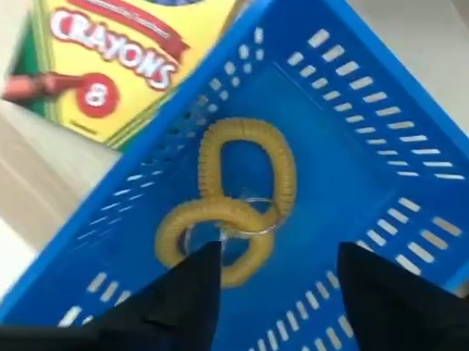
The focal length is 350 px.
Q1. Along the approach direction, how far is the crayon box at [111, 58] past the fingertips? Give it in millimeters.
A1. about 56mm

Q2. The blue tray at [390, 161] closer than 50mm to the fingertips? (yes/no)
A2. no

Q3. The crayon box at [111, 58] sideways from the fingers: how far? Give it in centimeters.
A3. left by 6.5cm

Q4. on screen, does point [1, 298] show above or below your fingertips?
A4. below

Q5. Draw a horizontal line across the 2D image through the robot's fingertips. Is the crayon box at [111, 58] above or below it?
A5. above

